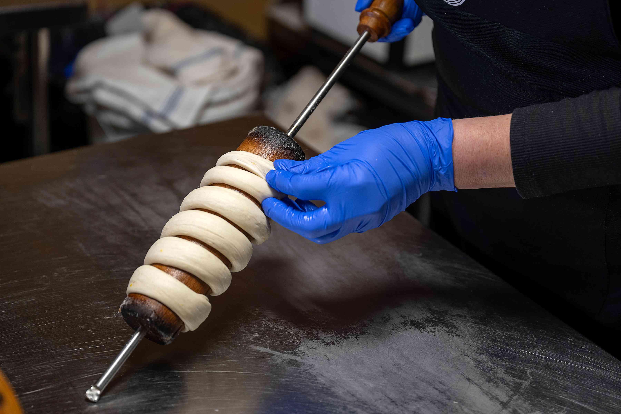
measured depth of the white dough spiral at (208, 236) ... 655 millimeters.
depth to the blue nitrile glove at (363, 179) ... 701 millimeters.
measured distance the metal skewer rod at (328, 84) to the blue nitrile glove at (363, 179) ... 127 millimeters.
